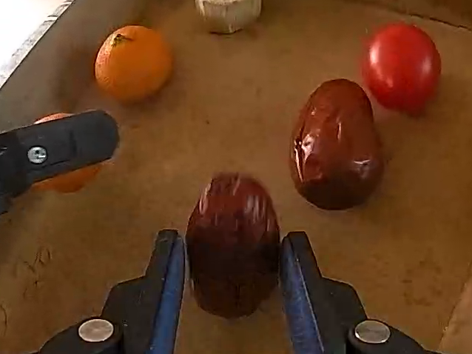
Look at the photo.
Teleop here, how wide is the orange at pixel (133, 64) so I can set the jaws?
A grasp on the orange at pixel (133, 64) requires a jaw opening of about 1.3 inches.
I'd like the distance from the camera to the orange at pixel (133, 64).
The camera sees the orange at pixel (133, 64) at a depth of 7.5 inches.
